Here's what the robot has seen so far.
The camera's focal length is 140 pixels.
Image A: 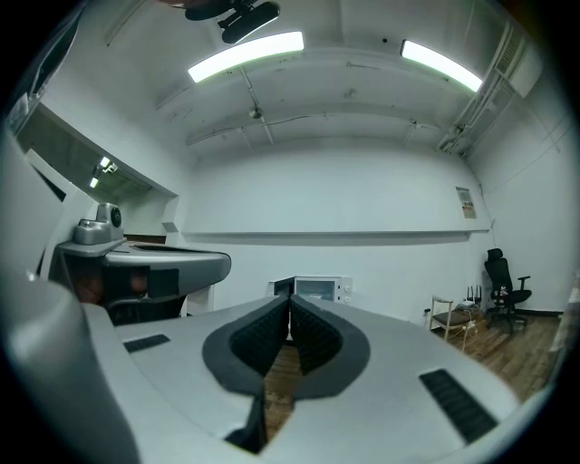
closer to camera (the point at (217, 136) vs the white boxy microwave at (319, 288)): The white boxy microwave at (319, 288).
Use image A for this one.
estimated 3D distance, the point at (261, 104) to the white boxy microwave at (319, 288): 7.6 ft.
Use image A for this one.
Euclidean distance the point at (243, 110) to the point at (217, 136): 2.0 ft.
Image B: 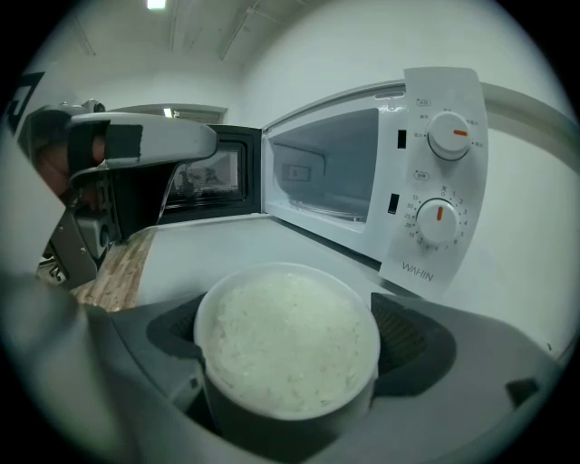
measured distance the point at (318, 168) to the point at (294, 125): 0.9 ft.
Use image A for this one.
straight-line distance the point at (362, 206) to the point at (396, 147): 4.1 ft.
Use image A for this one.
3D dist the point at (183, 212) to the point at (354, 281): 9.0 ft.
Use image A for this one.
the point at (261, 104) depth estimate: 4.9 ft.
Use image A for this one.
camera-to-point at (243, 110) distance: 5.1 ft.
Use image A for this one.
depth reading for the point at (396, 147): 5.1 ft.
